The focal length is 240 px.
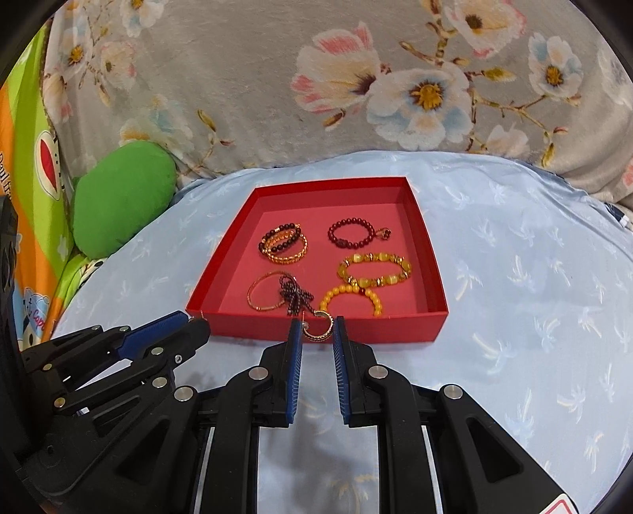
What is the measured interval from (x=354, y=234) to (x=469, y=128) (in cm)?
36.6

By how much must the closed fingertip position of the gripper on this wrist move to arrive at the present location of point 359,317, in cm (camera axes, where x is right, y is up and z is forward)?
(3.0, -0.3, 5.2)

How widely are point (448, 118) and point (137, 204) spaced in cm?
71.4

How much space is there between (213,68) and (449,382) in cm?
61.4

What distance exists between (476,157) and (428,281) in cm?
36.4

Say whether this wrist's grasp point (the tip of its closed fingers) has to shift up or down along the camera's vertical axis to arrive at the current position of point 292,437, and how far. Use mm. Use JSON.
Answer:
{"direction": "down", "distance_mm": 105}

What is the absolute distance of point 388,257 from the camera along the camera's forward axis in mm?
281

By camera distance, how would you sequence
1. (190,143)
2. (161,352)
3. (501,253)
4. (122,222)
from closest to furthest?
(161,352) → (501,253) → (122,222) → (190,143)

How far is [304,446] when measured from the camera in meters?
0.159

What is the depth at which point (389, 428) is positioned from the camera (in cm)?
5.4

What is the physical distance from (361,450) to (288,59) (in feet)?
1.835

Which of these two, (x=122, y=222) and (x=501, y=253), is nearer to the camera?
(x=501, y=253)

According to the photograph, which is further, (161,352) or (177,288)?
(177,288)

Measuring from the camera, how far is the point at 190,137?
1.599 ft

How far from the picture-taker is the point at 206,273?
0.252m

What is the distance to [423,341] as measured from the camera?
201 mm

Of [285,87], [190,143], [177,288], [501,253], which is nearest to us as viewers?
[501,253]

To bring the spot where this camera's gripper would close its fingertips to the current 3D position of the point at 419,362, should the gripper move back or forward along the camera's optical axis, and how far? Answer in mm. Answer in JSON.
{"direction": "forward", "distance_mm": 62}

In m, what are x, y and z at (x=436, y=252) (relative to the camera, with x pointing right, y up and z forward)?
(0.147, 0.017, 0.279)

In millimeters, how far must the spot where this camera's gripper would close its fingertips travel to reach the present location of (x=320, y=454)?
115

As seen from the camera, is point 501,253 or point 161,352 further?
point 501,253

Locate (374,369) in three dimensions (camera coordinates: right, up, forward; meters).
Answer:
(0.020, -0.036, 0.079)

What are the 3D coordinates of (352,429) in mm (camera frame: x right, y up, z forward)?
(28, -131, 163)

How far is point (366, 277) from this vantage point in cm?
27.1

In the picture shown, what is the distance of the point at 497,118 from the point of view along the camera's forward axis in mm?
331

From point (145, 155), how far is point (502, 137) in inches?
34.01

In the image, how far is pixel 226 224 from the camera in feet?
1.262
